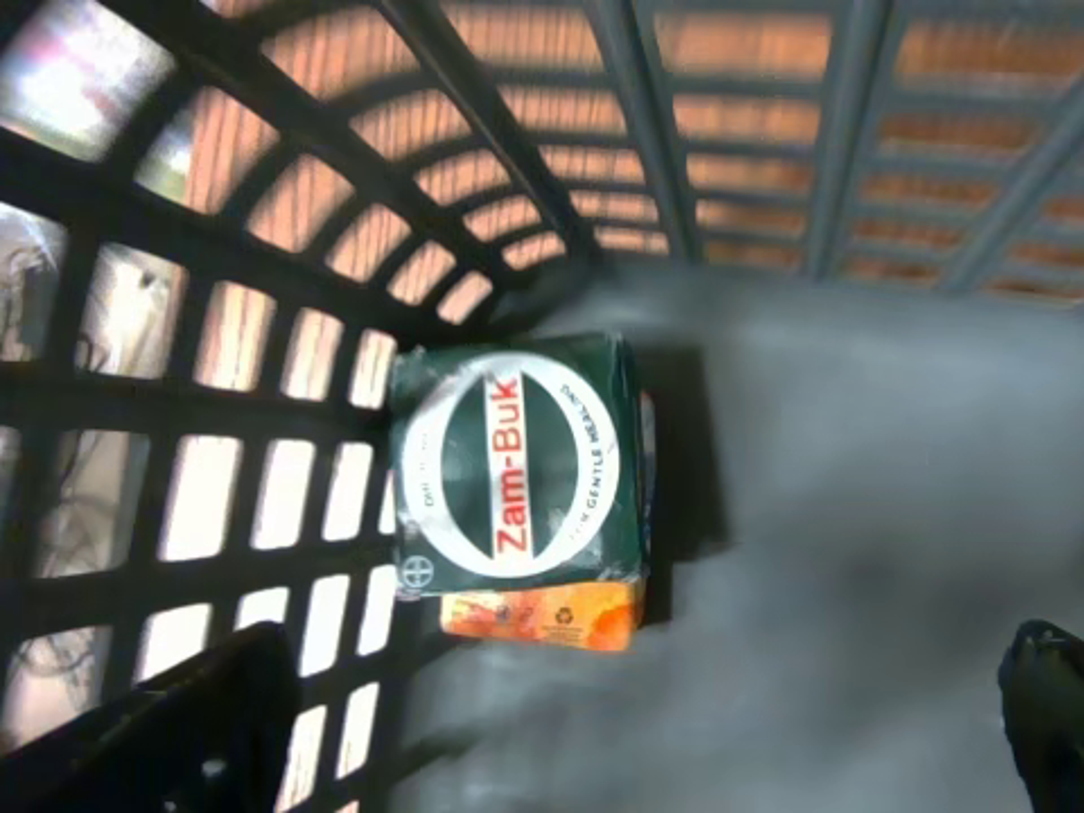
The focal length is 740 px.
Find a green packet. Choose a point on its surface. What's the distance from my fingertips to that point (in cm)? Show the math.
Where the fingertips would meet: pixel (635, 668), depth ≈ 9.5 cm
Green packet: pixel (518, 414), depth ≈ 18.8 cm
Forward = object depth - fingertip depth = 18.8 - 9.5 = 9.3 cm
Right of the fingertips ≈ -3.1 cm
Down from the fingertips ≈ -3.2 cm
Distance = √(forward² + right² + down²) = √(9.3² + (-3.1)² + (-3.2)²) = 10.3 cm
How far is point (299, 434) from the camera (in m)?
0.172
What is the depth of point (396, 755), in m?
0.224
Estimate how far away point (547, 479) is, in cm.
18.4
